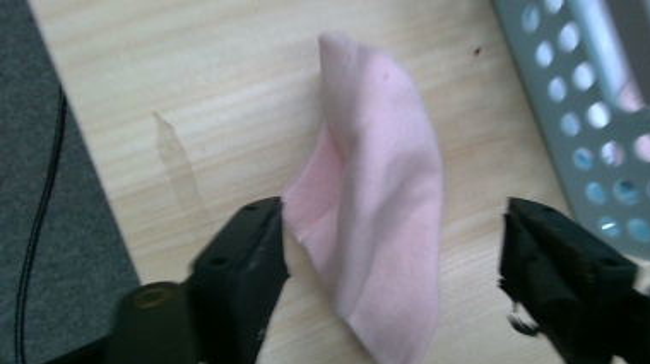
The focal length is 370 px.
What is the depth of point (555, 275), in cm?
7.7
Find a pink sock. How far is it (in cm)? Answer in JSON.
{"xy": [363, 195], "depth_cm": 14.9}
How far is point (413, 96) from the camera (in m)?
0.152
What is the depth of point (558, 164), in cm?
16.8
